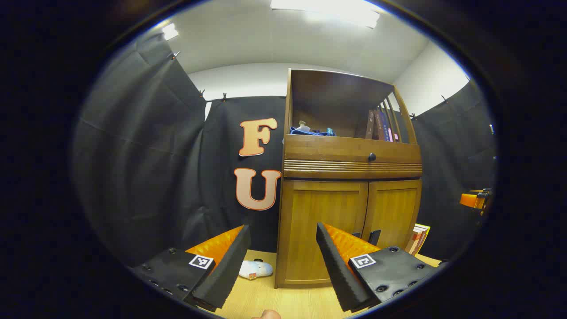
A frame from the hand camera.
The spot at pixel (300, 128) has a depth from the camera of 563 millimetres.
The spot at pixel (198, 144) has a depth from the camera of 899 millimetres.
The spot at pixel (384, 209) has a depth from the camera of 370 millimetres.
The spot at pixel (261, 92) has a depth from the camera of 1207 millimetres.
